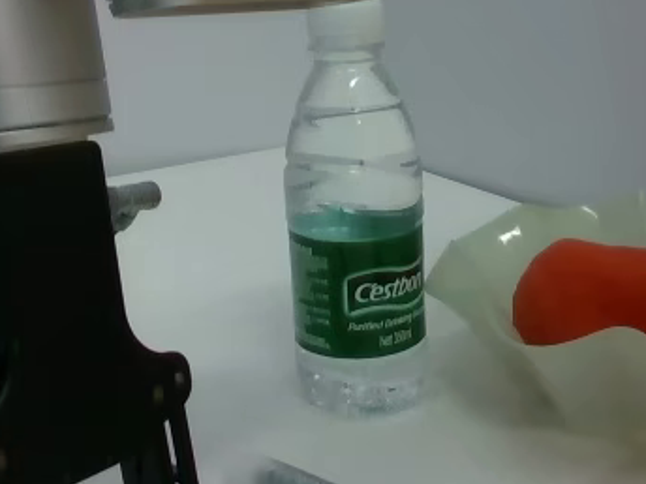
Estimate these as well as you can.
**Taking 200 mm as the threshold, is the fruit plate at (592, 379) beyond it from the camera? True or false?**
True.

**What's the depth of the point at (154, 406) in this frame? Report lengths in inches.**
Around 13.1 in.

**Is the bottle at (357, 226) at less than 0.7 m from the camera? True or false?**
True.

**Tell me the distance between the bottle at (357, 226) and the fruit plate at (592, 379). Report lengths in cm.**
Around 11.1 cm.

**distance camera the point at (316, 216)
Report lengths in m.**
Around 0.473 m.

